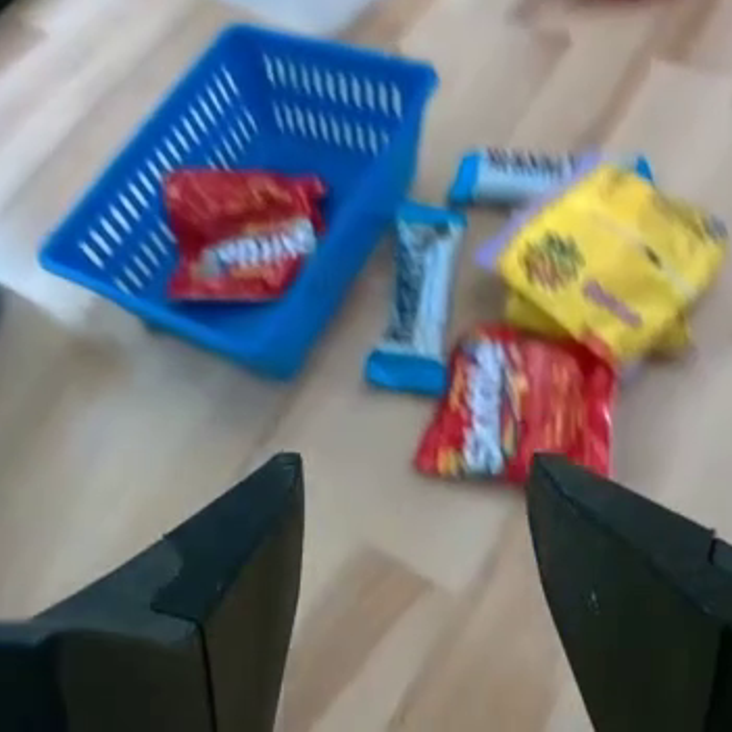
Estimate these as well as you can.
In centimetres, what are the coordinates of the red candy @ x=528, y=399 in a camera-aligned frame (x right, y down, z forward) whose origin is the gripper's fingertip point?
[5.5, -0.6, 14.4]
